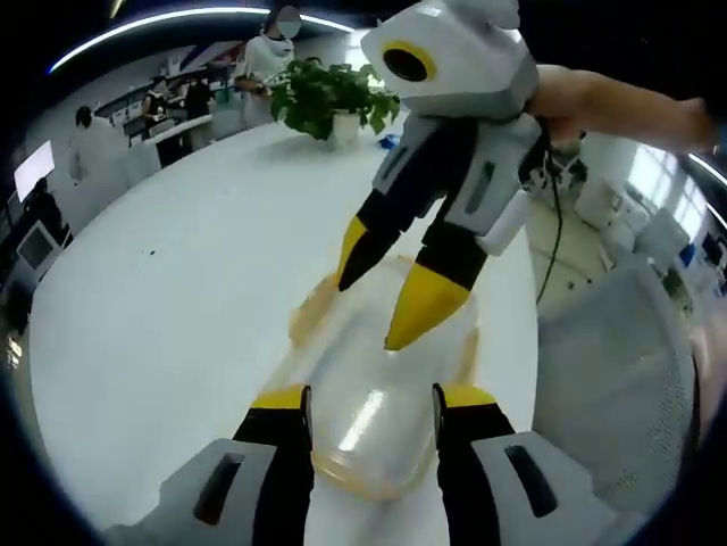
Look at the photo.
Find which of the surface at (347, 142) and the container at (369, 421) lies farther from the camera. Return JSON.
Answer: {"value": "surface at (347, 142)"}
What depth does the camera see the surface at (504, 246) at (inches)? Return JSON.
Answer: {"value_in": 3.6}
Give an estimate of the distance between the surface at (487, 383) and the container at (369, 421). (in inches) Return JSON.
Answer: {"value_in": 4.8}
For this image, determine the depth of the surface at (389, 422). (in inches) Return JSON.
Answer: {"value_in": 6.9}
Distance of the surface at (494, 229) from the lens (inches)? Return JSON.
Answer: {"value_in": 3.4}
